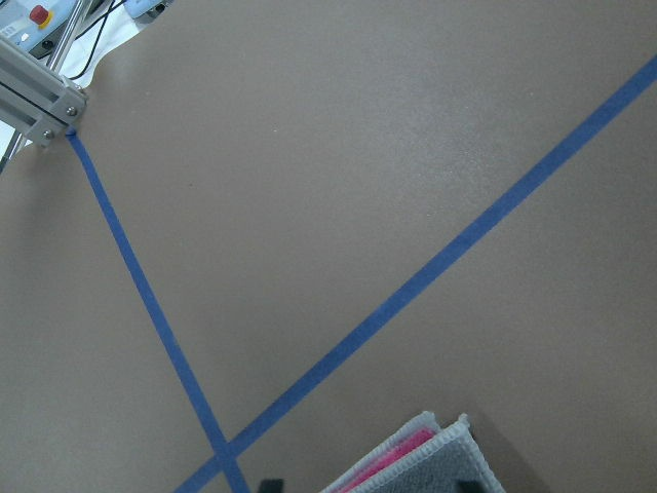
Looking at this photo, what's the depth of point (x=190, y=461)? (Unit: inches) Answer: 11.2 inches
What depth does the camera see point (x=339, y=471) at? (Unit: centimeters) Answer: 24.4 centimeters
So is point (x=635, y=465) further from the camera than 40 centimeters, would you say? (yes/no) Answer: no
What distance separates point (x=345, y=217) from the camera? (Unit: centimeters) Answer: 29.9 centimeters
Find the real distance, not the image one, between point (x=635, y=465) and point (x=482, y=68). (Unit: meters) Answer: 0.226 meters
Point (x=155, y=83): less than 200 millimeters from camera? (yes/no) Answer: no
